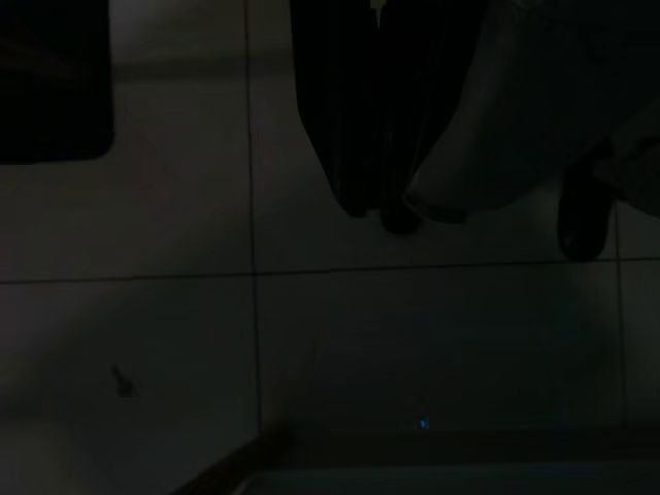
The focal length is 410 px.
Query: In this picture, how far from the camera is the spot at <268, 401>? (in centimetres) No need to be exact. Number only.
Result: 68
Query: Compute the depth of the spot at <619, 259> in camera coordinates. (in centimetres) No need to be exact. Number only.
Result: 64
Query: How much distance separates the camera from the spot at <336, 267>? (in centimetres) No need to be exact. Number only.
Result: 67
Query: How far does the camera sit from the spot at <240, 386>? (in centimetres) No need to be exact. Number only.
Result: 68
Query: What distance is the spot at <238, 364> from the camera at? (in centimetres) No need to be exact. Number only.
Result: 68
Query: Tell me the distance from the camera to the spot at <255, 396>. (in centimetres) No need to be exact. Number only.
Result: 68
Query: Depth estimate for the spot at <112, 131>, please. (in centimetres) No need to be exact. Number only.
Result: 70
Query: Determine the distance from the spot at <255, 396> to the spot at <112, 131>. (in centimetres) No need to be exact. Number only.
Result: 52
